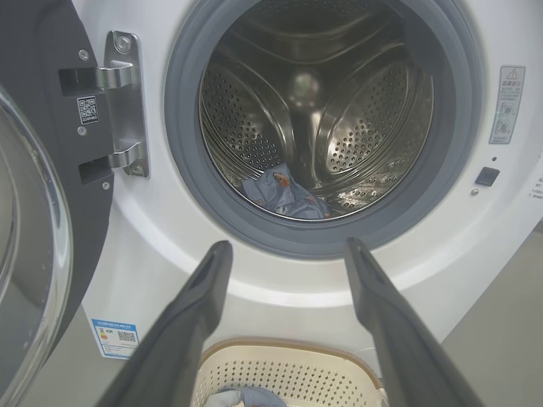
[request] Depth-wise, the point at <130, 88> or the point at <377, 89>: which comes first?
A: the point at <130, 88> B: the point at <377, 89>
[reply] A
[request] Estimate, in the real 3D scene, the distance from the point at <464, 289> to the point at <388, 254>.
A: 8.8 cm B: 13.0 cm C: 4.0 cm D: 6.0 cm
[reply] B
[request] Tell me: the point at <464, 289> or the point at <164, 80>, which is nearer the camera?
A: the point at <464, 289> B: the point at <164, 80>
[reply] B
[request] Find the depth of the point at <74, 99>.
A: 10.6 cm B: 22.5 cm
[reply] B
